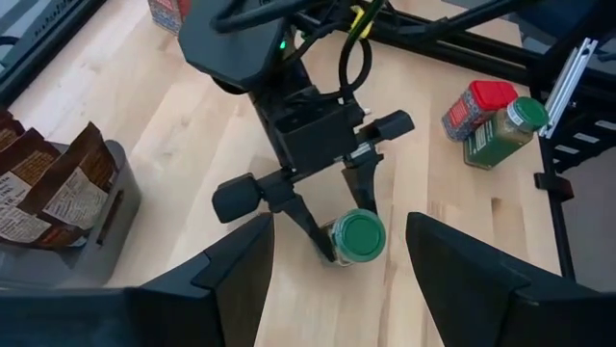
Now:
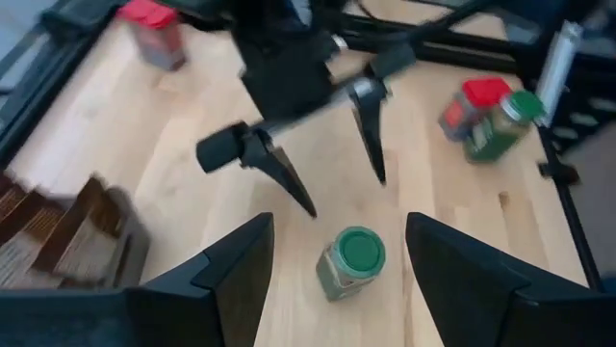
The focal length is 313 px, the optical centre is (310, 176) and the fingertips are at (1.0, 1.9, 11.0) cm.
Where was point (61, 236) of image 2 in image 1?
[52, 181]
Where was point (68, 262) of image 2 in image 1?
[57, 206]
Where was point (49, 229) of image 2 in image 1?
[40, 172]
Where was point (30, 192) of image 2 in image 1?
[29, 129]
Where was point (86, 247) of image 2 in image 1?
[75, 195]
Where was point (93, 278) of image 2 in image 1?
[81, 224]
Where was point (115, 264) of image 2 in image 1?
[104, 217]
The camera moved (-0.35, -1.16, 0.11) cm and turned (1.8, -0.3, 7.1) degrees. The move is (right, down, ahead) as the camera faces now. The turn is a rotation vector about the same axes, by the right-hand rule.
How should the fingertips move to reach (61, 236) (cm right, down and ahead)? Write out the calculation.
Same point in image 1: (52, 181)
Lens distortion: small, but the point shifts too little to triangulate reliably
Depth by eye ~ 22.6 cm
Right of the camera ~ -18.3 cm
Down from the camera ~ 4.4 cm
Offset = (right, down, depth) - fingertips = (-18.3, 4.4, 22.6) - (1.0, 1.9, 11.0) = (-19.3, 2.5, 11.6) cm
Is that point where the fingertips would close? no
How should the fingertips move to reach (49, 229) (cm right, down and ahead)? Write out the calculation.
Same point in image 1: (40, 172)
Lens distortion: small
Without the rotation = (40, 172) rotated by (-1.8, 0.3, -7.1) degrees = (45, 215)
Parallax in y = 215 - 229 = -14 px
Pixels from centre = 215 - 176 = 39 px
Depth = (focal length * move down - pixels from centre * move ahead) / parallax = (313 * (-1.16) - 39 * 0.11) / (-14) = (-363.08 - 4.29) / (-14) = -367.37 / (-14) = 26.2 cm
Right of the camera ~ -22.2 cm
Down from the camera ~ 4.5 cm
Offset = (right, down, depth) - fingertips = (-22.2, 4.5, 26.2) - (1.0, 1.9, 11.0) = (-23.2, 2.6, 15.2) cm
Is that point where the fingertips would close? no
